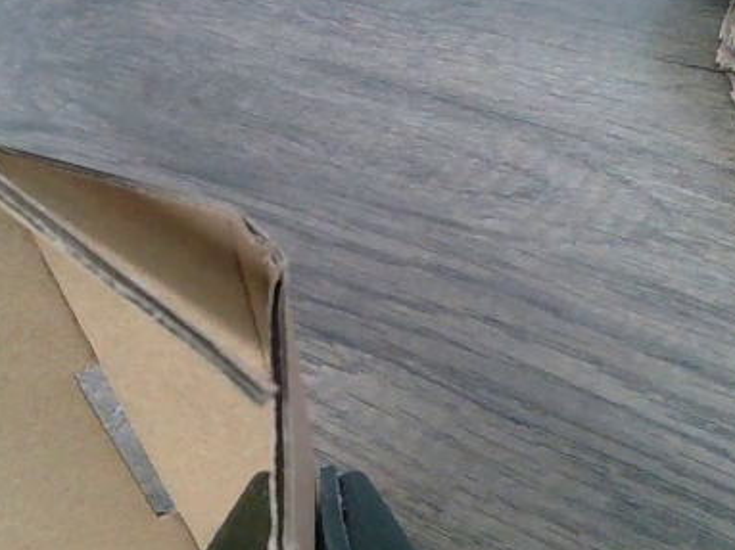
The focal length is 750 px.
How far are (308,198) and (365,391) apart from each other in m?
0.07

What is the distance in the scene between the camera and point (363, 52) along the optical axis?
0.28 m

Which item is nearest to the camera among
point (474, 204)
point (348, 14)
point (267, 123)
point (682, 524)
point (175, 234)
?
point (175, 234)

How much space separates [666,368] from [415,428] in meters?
0.06

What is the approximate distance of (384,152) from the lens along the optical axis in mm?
250

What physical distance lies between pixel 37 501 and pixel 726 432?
0.15 metres

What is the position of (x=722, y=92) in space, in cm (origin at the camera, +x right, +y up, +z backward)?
(11.1, 5.8, -24.4)

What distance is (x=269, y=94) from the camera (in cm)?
27.6

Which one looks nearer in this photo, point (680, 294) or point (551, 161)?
point (680, 294)

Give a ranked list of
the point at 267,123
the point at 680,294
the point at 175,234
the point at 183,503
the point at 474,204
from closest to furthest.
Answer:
1. the point at 175,234
2. the point at 183,503
3. the point at 680,294
4. the point at 474,204
5. the point at 267,123

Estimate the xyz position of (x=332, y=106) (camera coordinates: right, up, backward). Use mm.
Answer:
(-13, 61, -267)

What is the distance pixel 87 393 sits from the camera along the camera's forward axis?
5.21 inches

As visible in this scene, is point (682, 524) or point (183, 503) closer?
point (183, 503)

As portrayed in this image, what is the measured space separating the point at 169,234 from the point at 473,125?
0.17 metres

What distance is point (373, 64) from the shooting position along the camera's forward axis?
0.913ft

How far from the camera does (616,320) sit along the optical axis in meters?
0.20

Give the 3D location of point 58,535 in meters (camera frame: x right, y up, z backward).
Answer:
(-0.060, -0.051, -0.142)

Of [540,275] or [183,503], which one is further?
[540,275]

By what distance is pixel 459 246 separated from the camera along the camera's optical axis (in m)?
0.22

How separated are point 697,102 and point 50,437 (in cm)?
21.3

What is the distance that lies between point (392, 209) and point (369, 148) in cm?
2.9

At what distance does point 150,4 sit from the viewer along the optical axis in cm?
32.7

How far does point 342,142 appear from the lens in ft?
0.84
